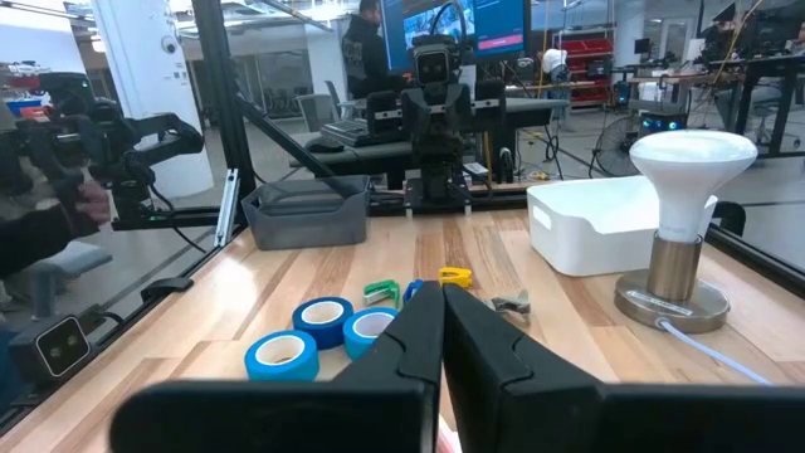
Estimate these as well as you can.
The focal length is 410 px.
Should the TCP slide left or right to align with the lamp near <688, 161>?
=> My answer: right.
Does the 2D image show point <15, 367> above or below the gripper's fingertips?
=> In the 2D image, point <15, 367> is below the gripper's fingertips.
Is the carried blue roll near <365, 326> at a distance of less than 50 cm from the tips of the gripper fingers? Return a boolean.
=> true
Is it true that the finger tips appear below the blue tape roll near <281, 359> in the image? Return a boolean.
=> False.
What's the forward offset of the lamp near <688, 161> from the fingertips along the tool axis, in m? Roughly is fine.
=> About 0.24 m.
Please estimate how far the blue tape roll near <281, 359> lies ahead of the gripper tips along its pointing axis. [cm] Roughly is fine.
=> Looks like 20 cm.
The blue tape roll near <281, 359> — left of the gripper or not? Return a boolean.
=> true
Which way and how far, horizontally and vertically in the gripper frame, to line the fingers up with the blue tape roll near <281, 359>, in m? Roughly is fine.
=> You'd move 0.12 m to the left and 0.18 m down.
